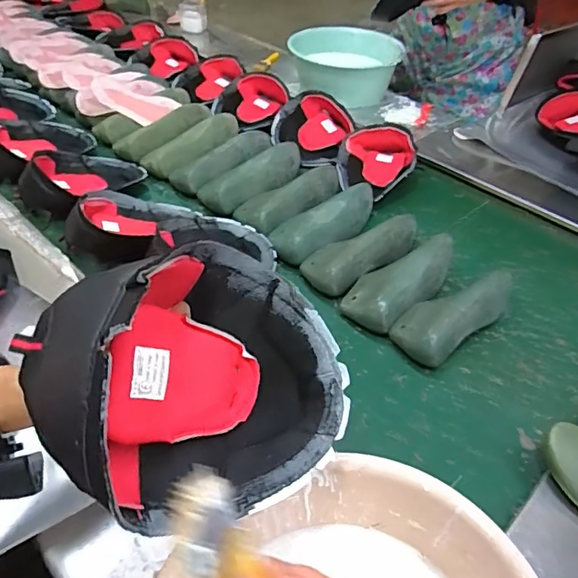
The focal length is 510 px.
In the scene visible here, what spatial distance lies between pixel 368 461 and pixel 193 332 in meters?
0.215

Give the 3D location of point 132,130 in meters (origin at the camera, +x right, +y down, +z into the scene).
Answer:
(-0.364, -0.369, 1.206)

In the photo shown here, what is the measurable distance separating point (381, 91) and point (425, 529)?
1.228 m

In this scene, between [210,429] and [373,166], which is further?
[373,166]

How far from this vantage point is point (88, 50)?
1.494 metres

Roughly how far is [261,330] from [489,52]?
4.343ft

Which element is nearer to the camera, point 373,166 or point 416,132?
point 373,166

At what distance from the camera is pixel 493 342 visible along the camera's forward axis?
80.7 cm

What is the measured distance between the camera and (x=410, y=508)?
464 mm

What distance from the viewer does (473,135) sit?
1.297 metres

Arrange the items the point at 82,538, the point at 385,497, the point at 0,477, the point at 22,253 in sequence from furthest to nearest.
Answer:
the point at 22,253, the point at 82,538, the point at 385,497, the point at 0,477

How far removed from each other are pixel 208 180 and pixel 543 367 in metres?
0.706

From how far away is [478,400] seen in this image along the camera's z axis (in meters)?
0.716

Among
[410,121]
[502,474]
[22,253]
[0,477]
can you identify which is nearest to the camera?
[0,477]

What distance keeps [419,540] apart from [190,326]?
0.306 meters

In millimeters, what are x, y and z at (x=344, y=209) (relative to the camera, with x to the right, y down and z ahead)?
(105, -148, 952)

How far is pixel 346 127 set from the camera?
128.6 cm

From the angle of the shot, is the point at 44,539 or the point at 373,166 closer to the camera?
the point at 44,539

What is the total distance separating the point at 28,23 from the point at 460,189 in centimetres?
144.7

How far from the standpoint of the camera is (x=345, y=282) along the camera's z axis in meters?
0.853

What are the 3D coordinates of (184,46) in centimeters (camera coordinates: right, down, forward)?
(-32.1, -74.3, 158.7)

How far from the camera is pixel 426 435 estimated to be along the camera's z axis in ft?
2.174

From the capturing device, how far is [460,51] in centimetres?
139.8
